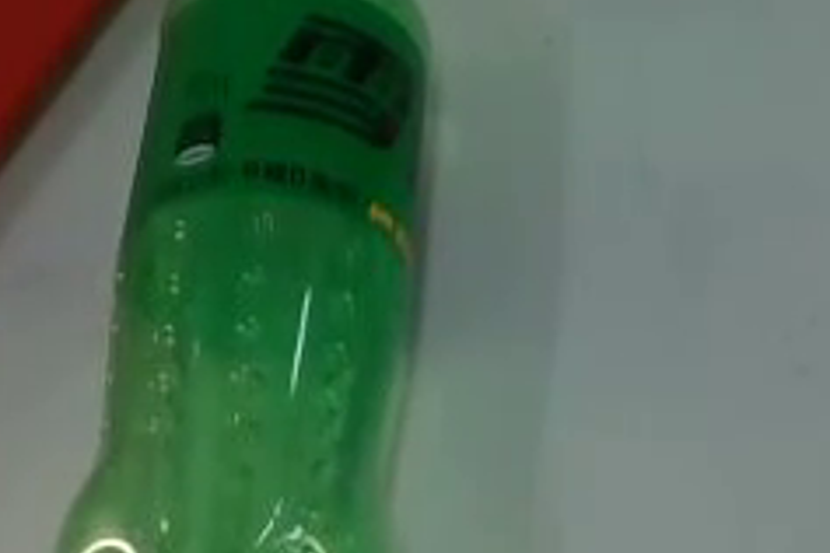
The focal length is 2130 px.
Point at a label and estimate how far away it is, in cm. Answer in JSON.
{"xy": [288, 85], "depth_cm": 44.9}
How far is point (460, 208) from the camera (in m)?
0.501
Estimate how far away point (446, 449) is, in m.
0.458
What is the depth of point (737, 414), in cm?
46.1
